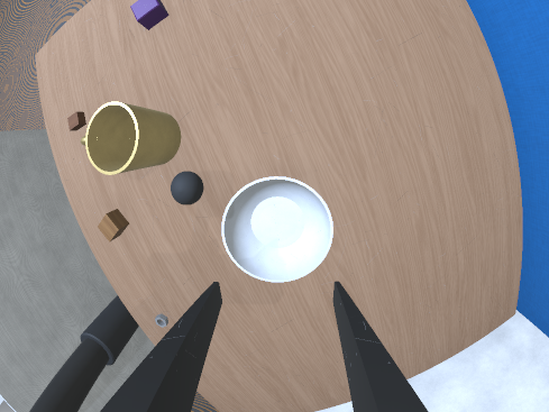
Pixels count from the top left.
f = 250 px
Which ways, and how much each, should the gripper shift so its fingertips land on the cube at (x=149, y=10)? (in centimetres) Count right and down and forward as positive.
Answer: (-16.4, -26.0, 14.7)
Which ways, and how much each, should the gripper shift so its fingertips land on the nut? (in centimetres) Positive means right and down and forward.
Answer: (-20.8, 18.3, 16.4)
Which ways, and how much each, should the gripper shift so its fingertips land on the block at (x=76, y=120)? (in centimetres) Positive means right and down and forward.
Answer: (-29.4, -13.6, 15.6)
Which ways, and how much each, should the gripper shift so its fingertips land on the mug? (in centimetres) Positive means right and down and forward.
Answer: (-19.0, -9.7, 13.3)
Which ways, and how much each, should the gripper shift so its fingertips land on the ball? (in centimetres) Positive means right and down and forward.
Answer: (-10.6, -3.4, 13.7)
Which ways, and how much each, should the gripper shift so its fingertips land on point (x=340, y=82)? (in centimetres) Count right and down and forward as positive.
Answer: (6.7, -15.3, 18.5)
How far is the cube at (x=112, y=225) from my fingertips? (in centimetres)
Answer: 26.9
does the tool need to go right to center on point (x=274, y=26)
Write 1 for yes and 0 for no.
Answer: 0
